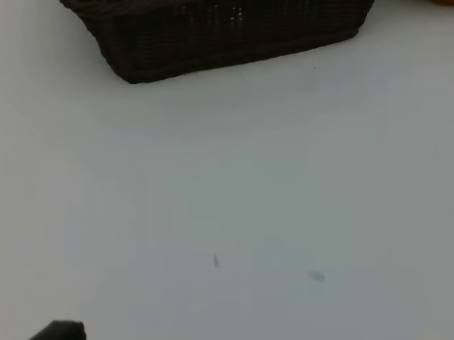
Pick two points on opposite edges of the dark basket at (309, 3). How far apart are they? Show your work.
Physical size ≈ 25.3 cm
Edge pixels: (81, 19), (364, 19)
Size in the image = 364 - 81 = 283 px
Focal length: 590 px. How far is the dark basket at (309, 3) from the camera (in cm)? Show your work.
Depth = focal length × physical size / size in the image = 590 × 25.3 / 283 = 52.7 cm
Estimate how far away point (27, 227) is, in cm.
44.4
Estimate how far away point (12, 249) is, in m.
0.432
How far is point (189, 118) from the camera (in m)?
0.512
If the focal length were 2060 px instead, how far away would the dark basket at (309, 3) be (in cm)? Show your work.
Depth = focal length × physical size / size in the image = 2060 × 25.3 / 283 = 184.2 cm
